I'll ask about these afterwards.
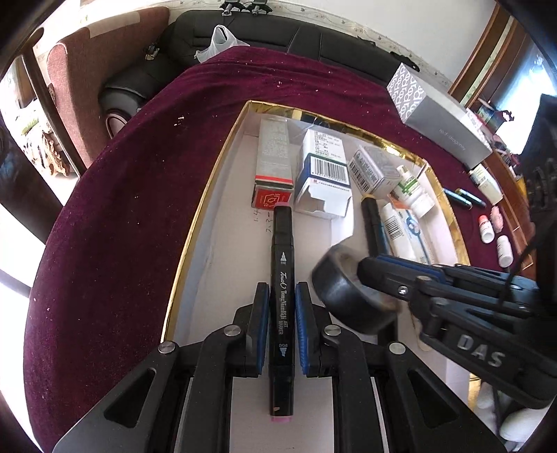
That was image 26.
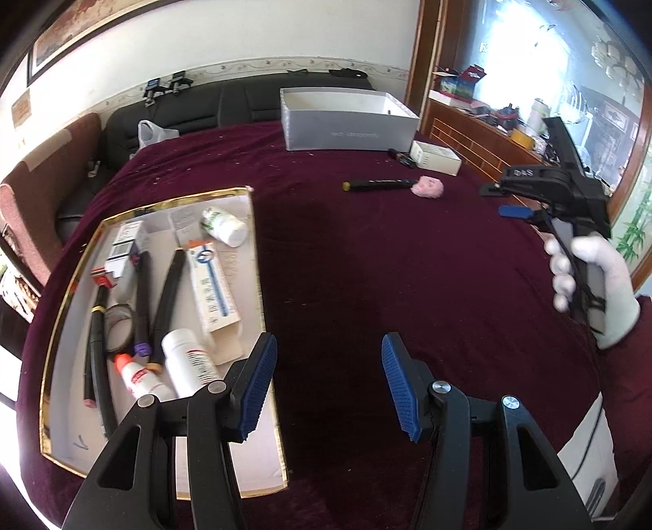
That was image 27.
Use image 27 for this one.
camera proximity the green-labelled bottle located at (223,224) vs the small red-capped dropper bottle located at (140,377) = small red-capped dropper bottle
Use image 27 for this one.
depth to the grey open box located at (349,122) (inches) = 17
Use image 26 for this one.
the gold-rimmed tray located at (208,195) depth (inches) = 5
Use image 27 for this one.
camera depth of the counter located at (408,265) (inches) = 11
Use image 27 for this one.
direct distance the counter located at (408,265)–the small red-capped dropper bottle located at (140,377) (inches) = 11
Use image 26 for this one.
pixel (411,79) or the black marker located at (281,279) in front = black marker located at (281,279)
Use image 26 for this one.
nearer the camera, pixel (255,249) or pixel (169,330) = pixel (169,330)
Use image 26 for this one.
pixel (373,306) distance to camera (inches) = 4
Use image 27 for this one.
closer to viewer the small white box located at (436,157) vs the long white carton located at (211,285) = long white carton
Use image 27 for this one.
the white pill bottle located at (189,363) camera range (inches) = 6
